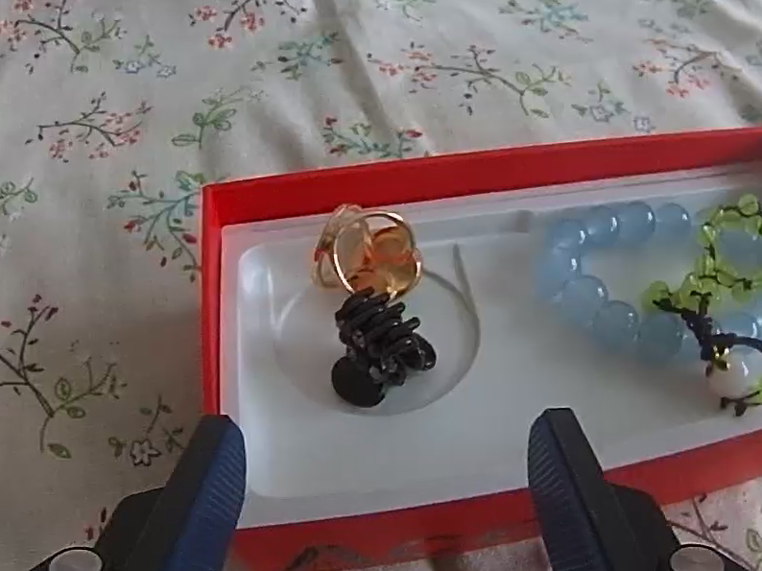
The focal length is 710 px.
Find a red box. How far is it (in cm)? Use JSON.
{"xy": [386, 184], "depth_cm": 19.1}
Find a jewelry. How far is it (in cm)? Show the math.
Pixel: (369, 249)
Opposite edges: (316, 243), (422, 259)
Size in the image = √((422 - 316)² + (259 - 243)²) = 107 px
True size ≈ 2.7 cm
Depth = focal length · true size / size in the image = 710 · 2.7 / 107 = 17.9 cm
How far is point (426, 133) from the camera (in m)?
0.268
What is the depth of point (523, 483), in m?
0.133
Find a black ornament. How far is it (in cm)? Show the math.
Pixel: (386, 349)
Opposite edges: (343, 304), (397, 385)
Size in the image = √((397 - 343)² + (385 - 304)²) = 97 px
True size ≈ 2.3 cm
Depth = focal length · true size / size in the image = 710 · 2.3 / 97 = 16.8 cm
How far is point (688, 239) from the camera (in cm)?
18.7
